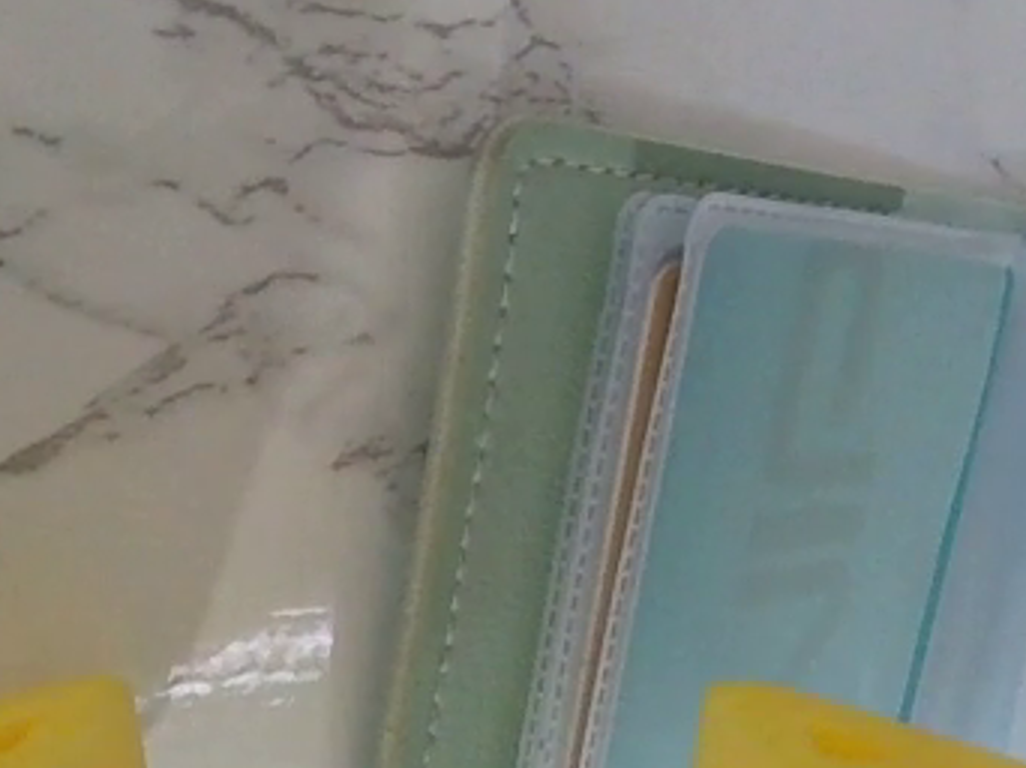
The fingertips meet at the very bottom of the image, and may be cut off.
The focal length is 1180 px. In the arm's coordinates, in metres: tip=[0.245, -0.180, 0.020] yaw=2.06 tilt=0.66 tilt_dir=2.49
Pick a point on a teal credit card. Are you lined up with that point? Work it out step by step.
Teal credit card: at (826, 373)
Spot straight below the gripper: (342, 680)
Offset right in the image: about 0.055 m
Offset up in the image: about 0.023 m
Image right, in the arm's axes = (cos(yaw), sin(yaw)) = (cos(2.06), sin(2.06)) = (-0.470, 0.883)
Image up, in the arm's axes = (-sin(yaw), cos(yaw)) = (-0.883, -0.470)
Move = offset right * image right + offset up * image up = 0.055 * (-0.470, 0.883) + 0.023 * (-0.883, -0.470) = (-0.046, 0.038) m
Goal = tip + move = (0.245, -0.180) + (-0.046, 0.038) = (0.199, -0.142) m
Distance to move = sqrt((-0.046)^2 + 0.038^2) = 0.060 m
Lined up (within 0.02 m)? 0.060 >= 0.02, so no
